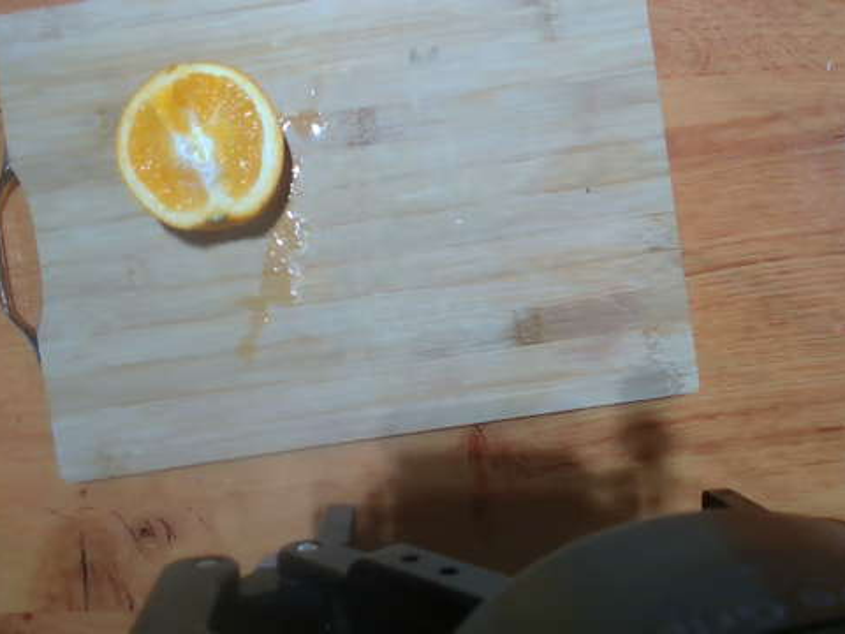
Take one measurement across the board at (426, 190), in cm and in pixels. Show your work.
True size ≈ 32.4 cm
Edges: (38, 248), (665, 156)
Apparent size = √((665 - 38)² + (248 - 156)²) = 634 px
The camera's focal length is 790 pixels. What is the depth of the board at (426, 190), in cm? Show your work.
Depth = focal length × true size / apparent size = 790 × 32.4 / 634 = 40.4 cm
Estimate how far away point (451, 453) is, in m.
0.42
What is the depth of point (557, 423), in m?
0.42
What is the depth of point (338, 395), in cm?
41.2
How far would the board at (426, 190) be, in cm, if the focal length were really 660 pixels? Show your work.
Depth = focal length × true size / apparent size = 660 × 32.4 / 634 = 33.7 cm
